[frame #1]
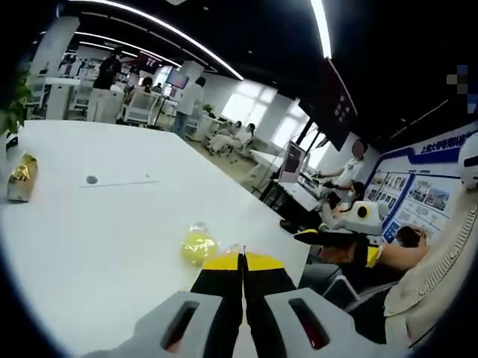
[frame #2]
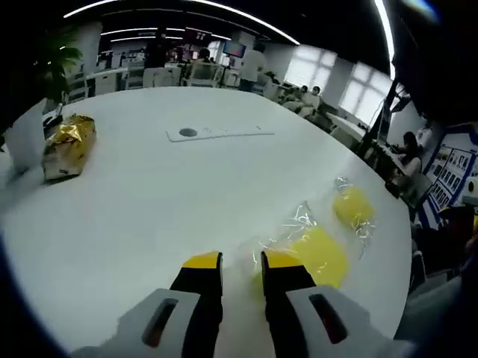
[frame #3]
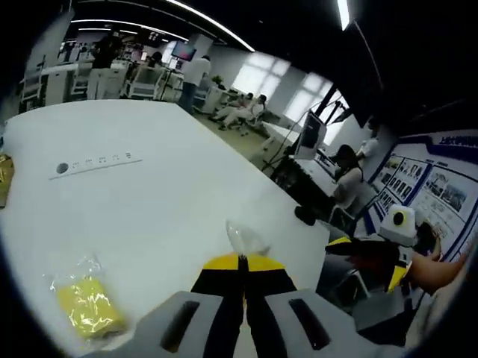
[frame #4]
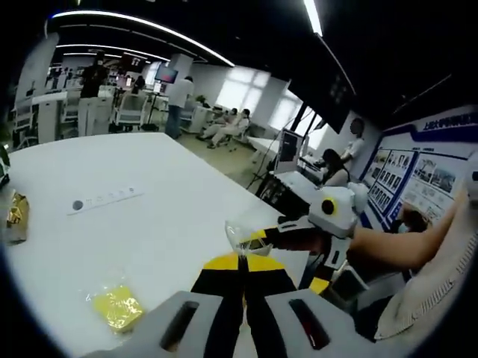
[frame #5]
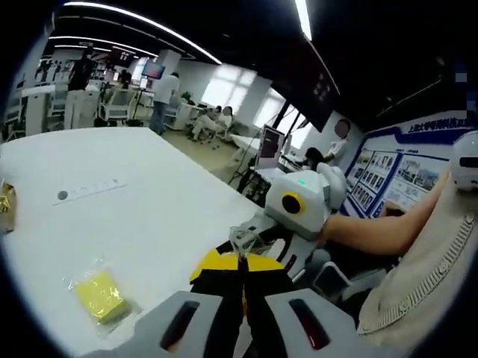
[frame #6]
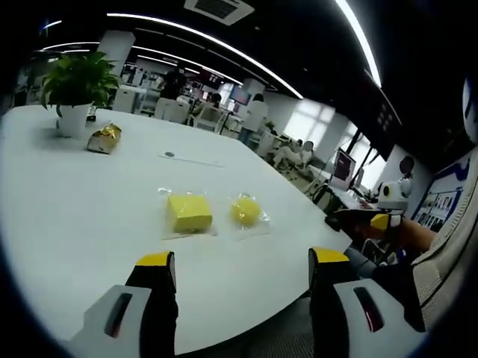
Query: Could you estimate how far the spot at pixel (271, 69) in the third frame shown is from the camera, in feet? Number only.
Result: 13.8
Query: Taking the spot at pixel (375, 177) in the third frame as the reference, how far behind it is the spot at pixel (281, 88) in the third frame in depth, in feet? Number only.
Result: 4.4
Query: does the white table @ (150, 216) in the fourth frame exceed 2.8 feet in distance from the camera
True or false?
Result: false
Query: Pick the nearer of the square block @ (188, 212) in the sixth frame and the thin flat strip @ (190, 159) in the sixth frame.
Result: square block
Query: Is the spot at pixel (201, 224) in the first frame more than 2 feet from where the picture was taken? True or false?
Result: false
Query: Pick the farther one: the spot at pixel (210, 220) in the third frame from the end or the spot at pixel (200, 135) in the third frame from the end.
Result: spot at pixel (200, 135) in the third frame from the end
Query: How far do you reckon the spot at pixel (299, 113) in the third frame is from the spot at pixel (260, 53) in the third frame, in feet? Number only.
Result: 8.5
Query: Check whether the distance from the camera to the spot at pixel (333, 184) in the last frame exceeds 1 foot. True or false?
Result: true
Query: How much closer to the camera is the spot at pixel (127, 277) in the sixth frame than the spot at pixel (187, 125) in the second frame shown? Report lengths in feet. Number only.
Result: 0.7
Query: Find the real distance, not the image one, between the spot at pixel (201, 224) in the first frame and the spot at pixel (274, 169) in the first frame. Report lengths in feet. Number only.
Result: 5.9
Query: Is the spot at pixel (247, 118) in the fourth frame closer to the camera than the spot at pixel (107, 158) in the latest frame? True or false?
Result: false
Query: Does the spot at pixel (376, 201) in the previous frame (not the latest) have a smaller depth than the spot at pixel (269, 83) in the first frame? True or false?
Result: true
